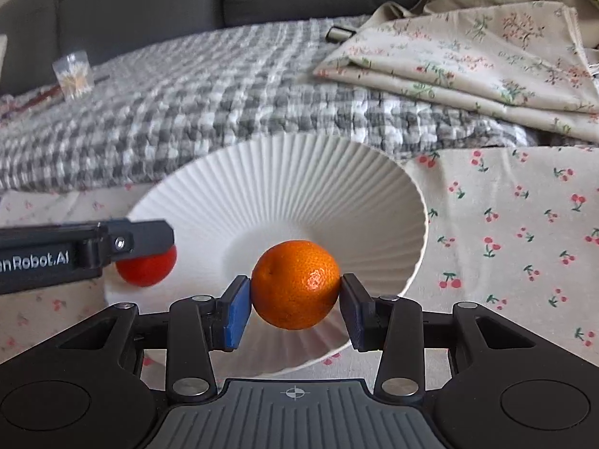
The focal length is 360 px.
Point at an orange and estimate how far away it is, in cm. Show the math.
Position in the image: (296, 277)
Opposite edges: (295, 240), (295, 329)
Size in pixels = 329 - 240 = 89 px
True size ≈ 3.4 cm
Distance = focal length × true size / size in pixels = 360 × 3.4 / 89 = 13.8 cm
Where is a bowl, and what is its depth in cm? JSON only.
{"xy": [249, 197], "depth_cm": 28.8}
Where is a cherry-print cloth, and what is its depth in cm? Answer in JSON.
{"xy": [565, 238], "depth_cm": 19.7}
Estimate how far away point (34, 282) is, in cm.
9.5
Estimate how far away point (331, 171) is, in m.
0.28
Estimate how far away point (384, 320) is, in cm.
9.5
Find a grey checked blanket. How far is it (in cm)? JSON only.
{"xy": [185, 98], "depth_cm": 38.3}
